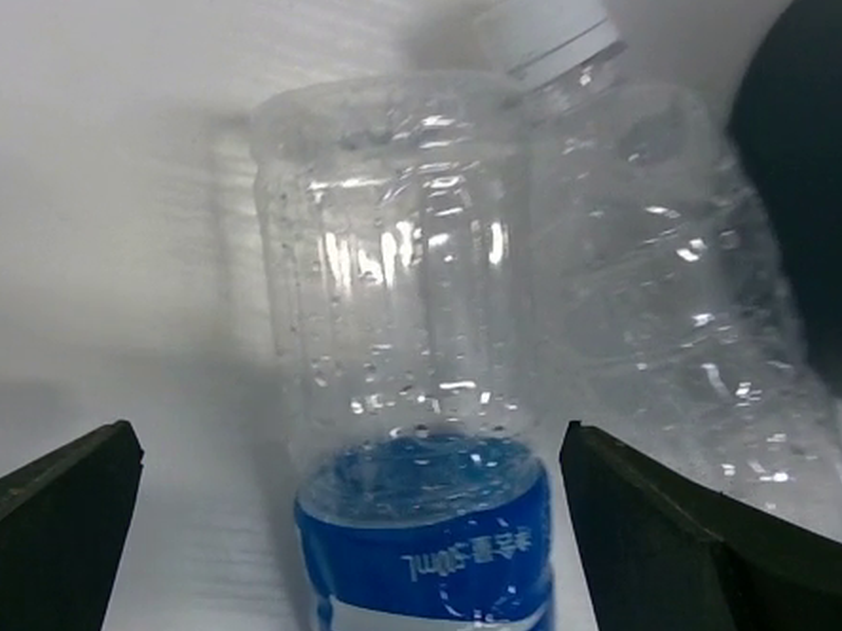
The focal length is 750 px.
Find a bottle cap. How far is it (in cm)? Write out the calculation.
Location: (552, 25)
Opposite edges: (492, 58), (601, 1)
Apparent size = √((601 - 492)² + (58 - 1)²) = 123 px
Physical size ≈ 2.7 cm
Distance from the camera = focal length · physical size / apparent size = 750 · 2.7 / 123 = 16.5 cm
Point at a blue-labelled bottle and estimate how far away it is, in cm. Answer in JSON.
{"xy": [446, 575], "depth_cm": 15.9}
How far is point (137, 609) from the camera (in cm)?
19.6
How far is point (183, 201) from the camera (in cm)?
18.6
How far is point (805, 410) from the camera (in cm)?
18.7
